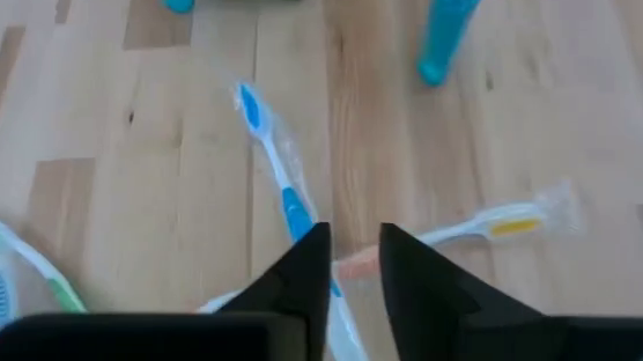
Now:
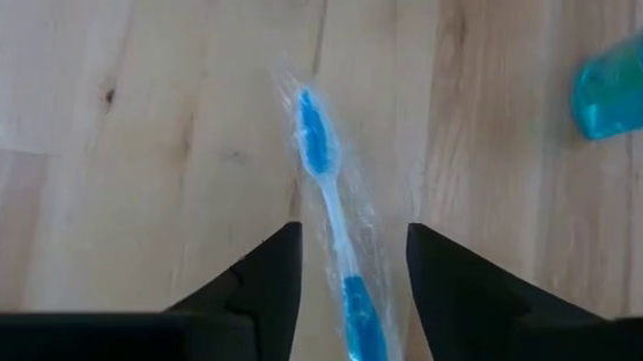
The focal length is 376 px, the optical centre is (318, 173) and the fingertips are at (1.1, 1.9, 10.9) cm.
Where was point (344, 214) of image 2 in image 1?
[279, 156]
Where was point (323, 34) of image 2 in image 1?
[256, 58]
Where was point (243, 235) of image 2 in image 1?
[219, 184]
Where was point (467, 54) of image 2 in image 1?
[346, 55]
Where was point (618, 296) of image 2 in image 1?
[471, 178]
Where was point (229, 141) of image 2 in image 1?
[205, 131]
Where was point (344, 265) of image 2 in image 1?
[281, 184]
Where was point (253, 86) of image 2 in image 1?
[217, 96]
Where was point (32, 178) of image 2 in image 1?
[86, 174]
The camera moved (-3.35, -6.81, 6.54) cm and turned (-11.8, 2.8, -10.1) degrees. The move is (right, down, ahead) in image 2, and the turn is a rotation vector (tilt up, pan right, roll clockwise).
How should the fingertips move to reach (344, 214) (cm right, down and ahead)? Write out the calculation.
Same point in image 1: (279, 156)
Lens distortion: small
With the camera's turn undone = (279, 156) rotated by (11.8, -2.8, 10.1) degrees = (269, 68)
Parallax in y = 68 − 214 = -146 px
Pixels from centre = 68 − 173 = -105 px
Depth = (focal length × move down − pixels from centre × move ahead) ÷ parallax = (376 × (-6.81) − (-105) × 6.54) ÷ (-146) = (-2560.56 − (-686.7)) ÷ (-146) = -1873.86 ÷ (-146) = 12.8 cm
Right of the camera = (x − centre x) × depth ÷ focal length = (344 − 318) × 12.8 ÷ 376 = 0.9 cm
Down from the camera = (y − centre y) × depth ÷ focal length = (214 − 173) × 12.8 ÷ 376 = 1.4 cm
Offset = (right, down, depth) − fingertips = (0.9, 1.4, 12.8) − (1.1, 1.9, 10.9) = (-0.2, -0.5, 1.9) cm
Between the fingers? no
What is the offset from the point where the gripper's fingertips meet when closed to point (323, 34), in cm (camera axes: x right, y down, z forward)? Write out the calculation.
Same point in image 1: (256, 58)
Lens distortion: small
With the camera's turn undone = (256, 58) rotated by (11.8, -2.8, 10.1) degrees = (261, -47)
Parallax in y = -47 − 34 = -81 px
Pixels from centre = -47 − 173 = -220 px
Depth = (focal length × move down − pixels from centre × move ahead) ÷ parallax = (376 × (-6.81) − (-220) × 6.54) ÷ (-81) = (-2560.56 − (-1438.8)) ÷ (-81) = -1121.76 ÷ (-81) = 13.8 cm
Right of the camera = (x − centre x) × depth ÷ focal length = (323 − 318) × 13.8 ÷ 376 = 0.2 cm
Down from the camera = (y − centre y) × depth ÷ focal length = (34 − 173) × 13.8 ÷ 376 = -5.1 cm
Offset = (right, down, depth) − fingertips = (0.2, -5.1, 13.8) − (1.1, 1.9, 10.9) = (-0.9, -7.0, 2.9) cm
Between the fingers? no
